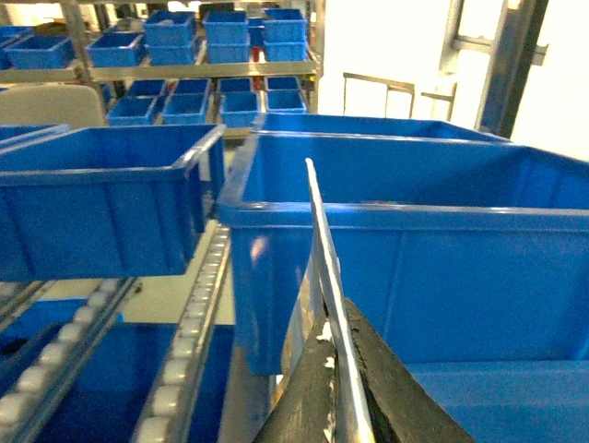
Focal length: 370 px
### So how far away from us is the point at (472, 392) in this picture?
0.331 metres

### What's the 3D distance the bag at (318, 222) to the conveyor rollers at (188, 342)?
0.368 metres

### Can you measure the point at (392, 305) to the point at (268, 222)?
0.128 metres

